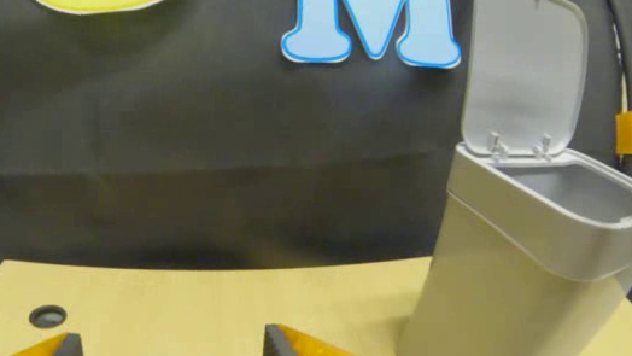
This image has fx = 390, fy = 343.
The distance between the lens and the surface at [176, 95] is 21.7 inches.
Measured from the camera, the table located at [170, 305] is 20.1 inches away.
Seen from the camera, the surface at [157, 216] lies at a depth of 23.6 inches.
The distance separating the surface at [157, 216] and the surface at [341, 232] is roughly 13.6 inches.
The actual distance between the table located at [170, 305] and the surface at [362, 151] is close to 17.1 inches.
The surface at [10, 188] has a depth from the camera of 19.6 inches.
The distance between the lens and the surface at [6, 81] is 17.5 inches.
